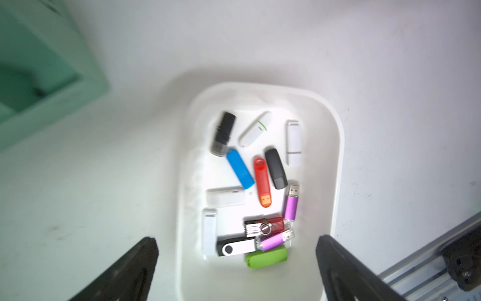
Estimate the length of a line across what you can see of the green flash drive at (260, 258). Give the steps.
Actual size: about 6.1 cm
Endpoints: (246, 262), (287, 252)
Apparent size = sqrt((287 - 246)^2 + (262 - 252)^2) = 42 px
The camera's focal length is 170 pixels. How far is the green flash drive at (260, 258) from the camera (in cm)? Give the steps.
Depth = focal length * actual size / apparent size = 170 * 6.1 / 42 = 24.7 cm
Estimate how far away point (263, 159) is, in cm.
23.8
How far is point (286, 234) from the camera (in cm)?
24.4
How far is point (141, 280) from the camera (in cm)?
8.2
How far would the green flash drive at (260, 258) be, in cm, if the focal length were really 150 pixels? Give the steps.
Depth = focal length * actual size / apparent size = 150 * 6.1 / 42 = 21.8 cm
